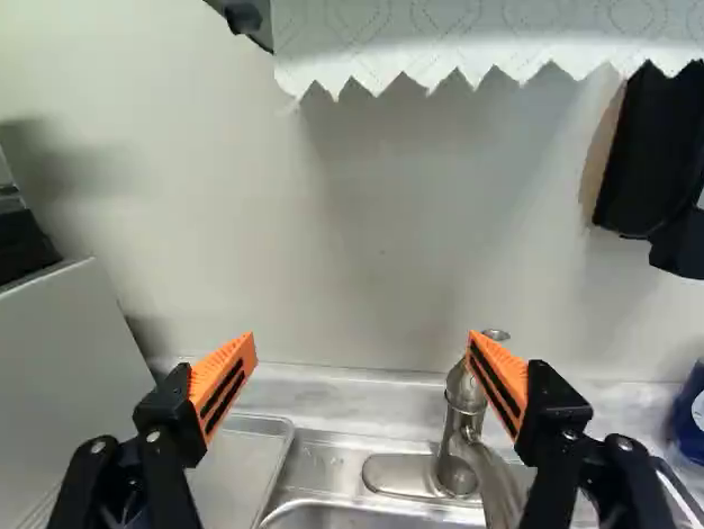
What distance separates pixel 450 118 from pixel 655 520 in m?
0.328

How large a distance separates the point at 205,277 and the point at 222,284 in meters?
0.028

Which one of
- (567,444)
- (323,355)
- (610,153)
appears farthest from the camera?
(323,355)

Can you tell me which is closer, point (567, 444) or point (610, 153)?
point (567, 444)

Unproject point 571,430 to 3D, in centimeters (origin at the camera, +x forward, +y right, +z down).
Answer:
(9.8, 8.6, 6.5)

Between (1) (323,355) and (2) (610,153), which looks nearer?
(2) (610,153)

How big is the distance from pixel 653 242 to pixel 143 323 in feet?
2.383

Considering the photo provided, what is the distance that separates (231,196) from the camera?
1.226ft

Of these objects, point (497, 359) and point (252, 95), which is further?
point (252, 95)

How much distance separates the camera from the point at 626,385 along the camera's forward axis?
373 mm

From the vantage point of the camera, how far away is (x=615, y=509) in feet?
0.274

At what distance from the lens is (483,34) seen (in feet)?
0.410

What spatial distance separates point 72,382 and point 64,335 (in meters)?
0.058

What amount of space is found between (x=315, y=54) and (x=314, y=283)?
29.9cm

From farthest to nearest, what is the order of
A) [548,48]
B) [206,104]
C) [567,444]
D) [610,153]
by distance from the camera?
[206,104] > [610,153] > [548,48] > [567,444]

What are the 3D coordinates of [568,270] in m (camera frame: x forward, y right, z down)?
(0.336, 0.279, 0.008)

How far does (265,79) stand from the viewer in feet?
1.031

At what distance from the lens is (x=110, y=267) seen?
45.5 cm

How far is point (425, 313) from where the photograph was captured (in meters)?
0.392

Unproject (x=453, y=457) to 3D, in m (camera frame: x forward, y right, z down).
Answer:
(0.311, 0.124, 0.236)

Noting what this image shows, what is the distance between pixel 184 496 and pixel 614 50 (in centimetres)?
24.4

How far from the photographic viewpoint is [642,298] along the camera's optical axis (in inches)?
13.15

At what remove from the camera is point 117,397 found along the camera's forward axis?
14.86 inches
